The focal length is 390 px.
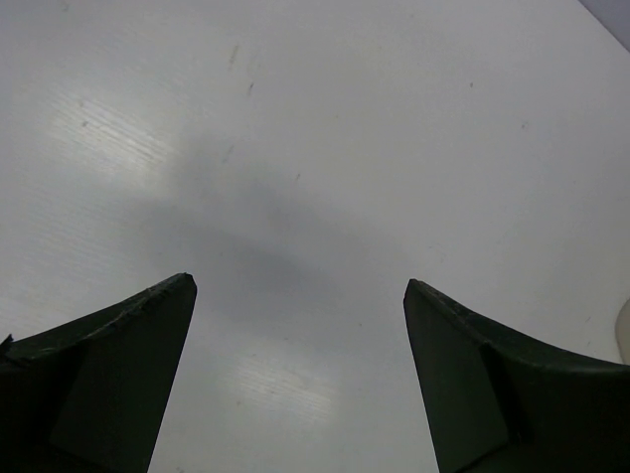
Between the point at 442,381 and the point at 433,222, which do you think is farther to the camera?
the point at 433,222

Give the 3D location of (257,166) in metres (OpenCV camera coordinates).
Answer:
(-0.049, -0.060, 0.337)

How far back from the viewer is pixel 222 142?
12.77 inches

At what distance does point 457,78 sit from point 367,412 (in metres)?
0.358

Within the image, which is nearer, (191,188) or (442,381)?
(442,381)

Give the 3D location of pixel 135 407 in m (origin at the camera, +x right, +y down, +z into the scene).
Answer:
(-0.048, 0.046, 0.103)

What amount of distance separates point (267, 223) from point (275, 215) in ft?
0.033

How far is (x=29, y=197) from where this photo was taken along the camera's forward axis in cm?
28.8

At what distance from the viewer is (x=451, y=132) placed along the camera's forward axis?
0.391 metres

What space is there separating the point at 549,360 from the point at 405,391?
15.41 inches

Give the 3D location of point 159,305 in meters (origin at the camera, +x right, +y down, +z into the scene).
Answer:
(-0.047, 0.021, 0.117)

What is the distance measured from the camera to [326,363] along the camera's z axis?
392 millimetres

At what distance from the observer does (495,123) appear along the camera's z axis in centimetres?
40.5

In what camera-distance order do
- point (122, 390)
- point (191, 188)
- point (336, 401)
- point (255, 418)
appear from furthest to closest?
point (336, 401)
point (255, 418)
point (191, 188)
point (122, 390)

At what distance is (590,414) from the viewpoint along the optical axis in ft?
0.171

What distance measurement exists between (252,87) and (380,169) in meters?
0.137

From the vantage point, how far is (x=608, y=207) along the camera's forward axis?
1.572ft

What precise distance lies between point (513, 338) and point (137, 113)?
1.000 feet

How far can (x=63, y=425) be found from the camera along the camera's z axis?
7.3cm

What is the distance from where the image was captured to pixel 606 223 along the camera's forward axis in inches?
19.00

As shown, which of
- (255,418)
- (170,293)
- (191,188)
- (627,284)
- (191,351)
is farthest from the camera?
(627,284)

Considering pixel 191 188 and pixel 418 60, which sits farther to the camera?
pixel 418 60

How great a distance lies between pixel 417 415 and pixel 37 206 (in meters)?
0.425
